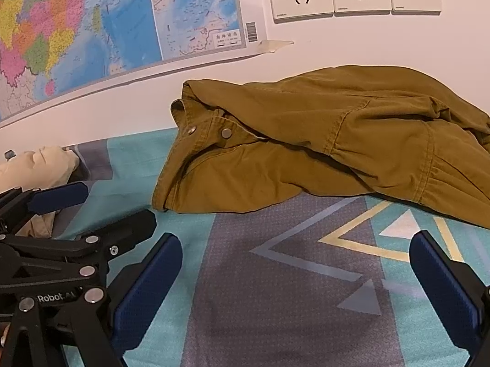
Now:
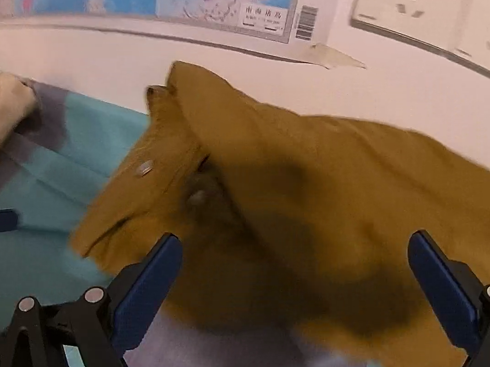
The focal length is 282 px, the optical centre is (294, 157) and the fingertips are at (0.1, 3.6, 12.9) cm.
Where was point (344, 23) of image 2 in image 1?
[271, 23]
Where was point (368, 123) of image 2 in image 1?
[309, 73]
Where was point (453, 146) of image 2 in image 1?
[365, 64]
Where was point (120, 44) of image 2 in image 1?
[140, 88]
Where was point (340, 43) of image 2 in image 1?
[274, 35]
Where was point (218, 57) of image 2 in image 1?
[209, 71]
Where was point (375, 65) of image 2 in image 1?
[298, 39]
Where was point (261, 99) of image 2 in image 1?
[242, 84]
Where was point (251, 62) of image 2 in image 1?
[229, 66]
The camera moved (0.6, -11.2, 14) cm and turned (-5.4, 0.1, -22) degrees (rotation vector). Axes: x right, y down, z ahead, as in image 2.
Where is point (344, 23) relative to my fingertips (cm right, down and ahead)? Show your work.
In image 1: (271, 23)
Lens distortion: too large to triangulate
Depth by eye ~ 20.5 cm
Right of the camera ~ 4.0 cm
Down from the camera ~ -10.8 cm
Offset = (right, down, depth) - fingertips = (4.0, -10.8, 20.5) - (0.1, 3.6, 12.9) = (3.9, -14.4, 7.6) cm
Would closing now pinch that exact spot? no
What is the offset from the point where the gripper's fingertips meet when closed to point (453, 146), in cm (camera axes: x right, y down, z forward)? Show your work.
In image 1: (365, 64)
Lens distortion: too large to triangulate
Depth by eye ~ 23.2 cm
Right of the camera ~ 14.7 cm
Down from the camera ~ -1.0 cm
Offset = (right, down, depth) - fingertips = (14.7, -1.0, 23.2) - (0.1, 3.6, 12.9) = (14.6, -4.6, 10.3) cm
Would closing now pinch that exact spot? no
